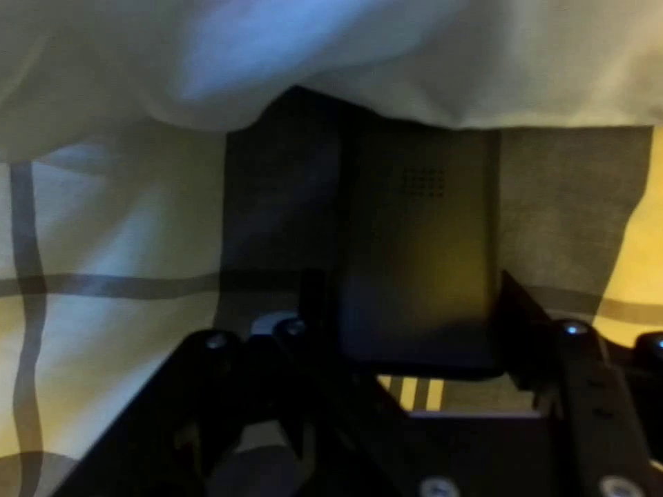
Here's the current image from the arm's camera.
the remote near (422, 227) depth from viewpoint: 0.145 metres
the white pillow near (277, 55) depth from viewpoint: 0.112 metres
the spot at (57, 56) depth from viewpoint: 0.122 metres
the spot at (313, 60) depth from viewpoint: 0.113 metres
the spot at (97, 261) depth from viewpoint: 0.194 metres
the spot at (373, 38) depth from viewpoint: 0.112 metres
